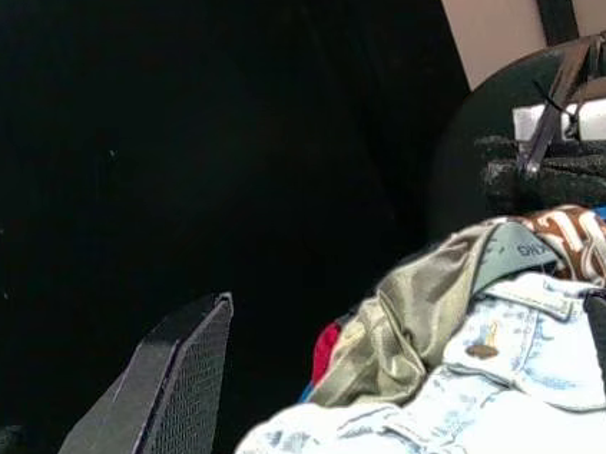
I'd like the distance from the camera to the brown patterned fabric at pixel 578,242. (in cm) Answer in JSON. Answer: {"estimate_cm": 31.1}
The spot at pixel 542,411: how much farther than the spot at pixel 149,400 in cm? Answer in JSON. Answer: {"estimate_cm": 19.6}
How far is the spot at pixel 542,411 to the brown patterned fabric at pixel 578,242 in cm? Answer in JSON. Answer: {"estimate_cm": 9.6}
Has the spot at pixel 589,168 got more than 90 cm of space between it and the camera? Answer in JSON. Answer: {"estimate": false}
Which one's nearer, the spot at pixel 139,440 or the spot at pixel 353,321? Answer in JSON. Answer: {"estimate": "spot at pixel 139,440"}
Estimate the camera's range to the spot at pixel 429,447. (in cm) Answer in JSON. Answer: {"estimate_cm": 27.7}
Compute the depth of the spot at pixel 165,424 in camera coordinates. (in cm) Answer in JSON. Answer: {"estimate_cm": 8.0}
